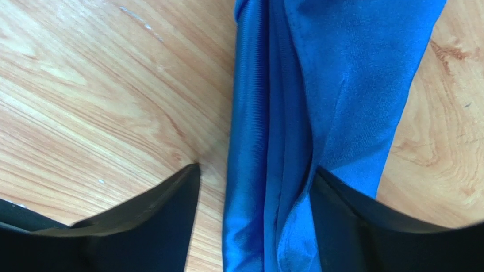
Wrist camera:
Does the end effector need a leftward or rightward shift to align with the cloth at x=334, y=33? The cloth at x=334, y=33? right.
